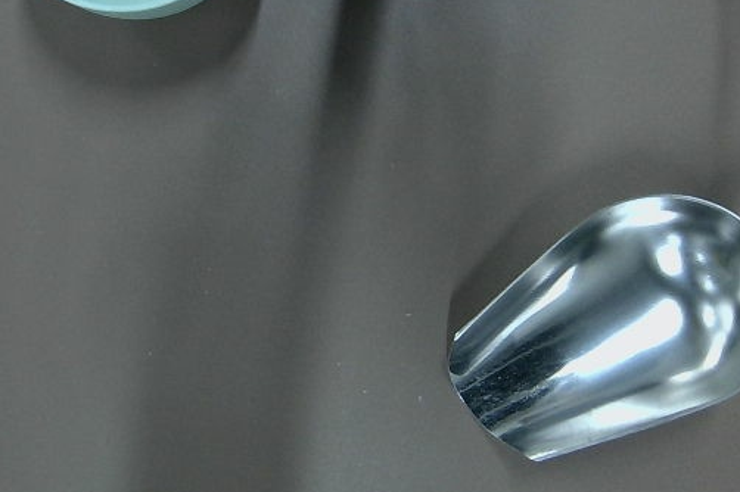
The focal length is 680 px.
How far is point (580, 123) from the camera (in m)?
0.35
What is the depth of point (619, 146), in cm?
34.5
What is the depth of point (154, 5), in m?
0.32
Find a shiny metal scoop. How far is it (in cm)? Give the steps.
Pixel: (602, 330)
Endpoints: (573, 229), (640, 430)
Apparent size = sqrt((640 - 573)**2 + (430 - 229)**2) = 212 px
Actual size ~ 9.7 cm
Depth = focal length * actual size / apparent size = 680 * 9.7 / 212 = 31.1 cm
